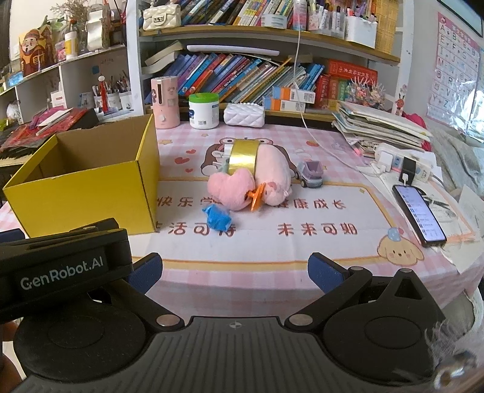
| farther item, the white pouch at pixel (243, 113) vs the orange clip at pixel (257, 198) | white pouch |
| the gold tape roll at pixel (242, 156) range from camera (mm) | 371 |
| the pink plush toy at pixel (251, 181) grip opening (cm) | 7.3 |
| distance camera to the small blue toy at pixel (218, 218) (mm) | 320 |
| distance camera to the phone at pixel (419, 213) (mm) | 336 |
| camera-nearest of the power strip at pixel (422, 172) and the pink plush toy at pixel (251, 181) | pink plush toy |
